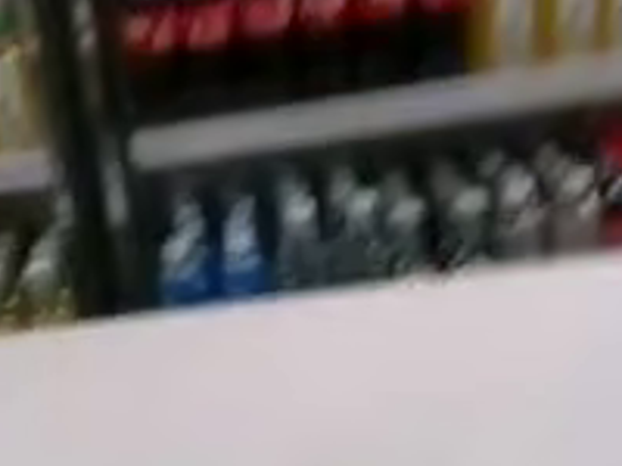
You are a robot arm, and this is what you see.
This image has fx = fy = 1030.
What's the depth to point [346, 240] in m?
1.35 m
Less than 0.9 m between the lens and point [446, 88]?
no
Depth of point [374, 141] from the viewer in m?
1.55 m
Which is closest to the camera between point [172, 433] and point [113, 327]?
point [172, 433]
closer to camera: point [415, 206] or point [492, 396]?
point [492, 396]
